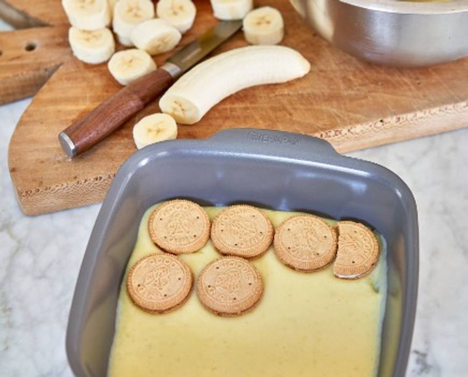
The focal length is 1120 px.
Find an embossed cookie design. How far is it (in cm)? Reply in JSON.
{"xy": [229, 286], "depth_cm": 78.9}
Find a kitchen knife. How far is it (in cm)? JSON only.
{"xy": [141, 93], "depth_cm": 92.4}
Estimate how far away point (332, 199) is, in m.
0.816
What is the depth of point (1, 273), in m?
0.862
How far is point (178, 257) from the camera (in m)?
0.814
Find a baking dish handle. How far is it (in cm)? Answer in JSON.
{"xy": [274, 142], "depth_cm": 80.8}
